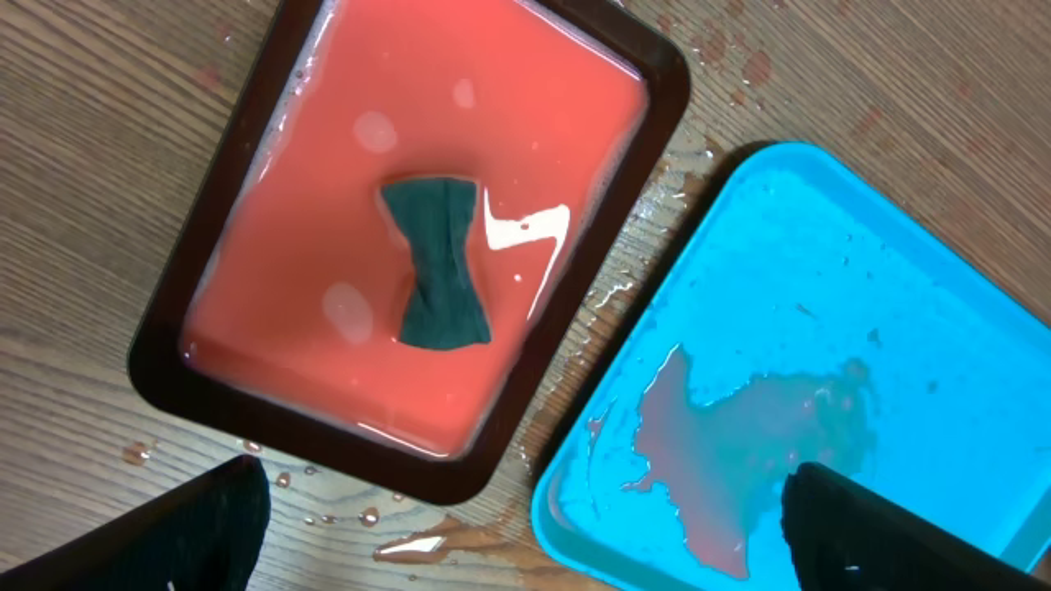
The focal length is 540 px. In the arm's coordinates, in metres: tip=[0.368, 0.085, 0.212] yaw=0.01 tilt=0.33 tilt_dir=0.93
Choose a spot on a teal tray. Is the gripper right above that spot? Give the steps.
Teal tray: at (920, 247)
Going straight down, the gripper lands at: (450, 291)
Error right in the image ≈ 0.306 m
Error up in the image ≈ 0.019 m
Image right, in the arm's axes = (cos(yaw), sin(yaw)) = (cos(0.01), sin(0.01)) = (1.000, 0.010)
Image up, in the arm's axes = (-sin(yaw), cos(yaw)) = (-0.010, 1.000)
Move = error right * image right + error up * image up = 0.306 * (1.000, 0.010) + 0.019 * (-0.010, 1.000) = (0.306, 0.022) m
New position = tip + move = (0.368, 0.085) + (0.306, 0.022) = (0.674, 0.107) m
Length of the move = sqrt(0.306^2 + 0.022^2) = 0.307 m
Lined up (within 0.02 m)? 0.307 >= 0.02, so no
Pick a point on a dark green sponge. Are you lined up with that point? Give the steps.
Dark green sponge: at (439, 261)
Going straight down, the gripper lands at: (450, 291)
Error right in the image ≈ -0.006 m
Error up in the image ≈ 0.016 m
Image right, in the arm's axes = (cos(yaw), sin(yaw)) = (cos(0.01), sin(0.01)) = (1.000, 0.010)
Image up, in the arm's axes = (-sin(yaw), cos(yaw)) = (-0.010, 1.000)
Move = error right * image right + error up * image up = -0.006 * (1.000, 0.010) + 0.016 * (-0.010, 1.000) = (-0.006, 0.016) m
New position = tip + move = (0.368, 0.085) + (-0.006, 0.016) = (0.362, 0.101) m
Length of the move = sqrt((-0.006)^2 + 0.016^2) = 0.017 m
Lined up (within 0.02 m)? 0.017 < 0.02, so yes
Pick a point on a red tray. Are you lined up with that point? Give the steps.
Red tray: at (196, 247)
Going straight down, the gripper lands at: (450, 291)
Error right in the image ≈ -0.121 m
Error up in the image ≈ 0.023 m
Image right, in the arm's axes = (cos(yaw), sin(yaw)) = (cos(0.01), sin(0.01)) = (1.000, 0.010)
Image up, in the arm's axes = (-sin(yaw), cos(yaw)) = (-0.010, 1.000)
Move = error right * image right + error up * image up = -0.121 * (1.000, 0.010) + 0.023 * (-0.010, 1.000) = (-0.121, 0.022) m
New position = tip + move = (0.368, 0.085) + (-0.121, 0.022) = (0.247, 0.107) m
Length of the move = sqrt((-0.121)^2 + 0.022^2) = 0.123 m
Lined up (within 0.02 m)? 0.123 >= 0.02, so no
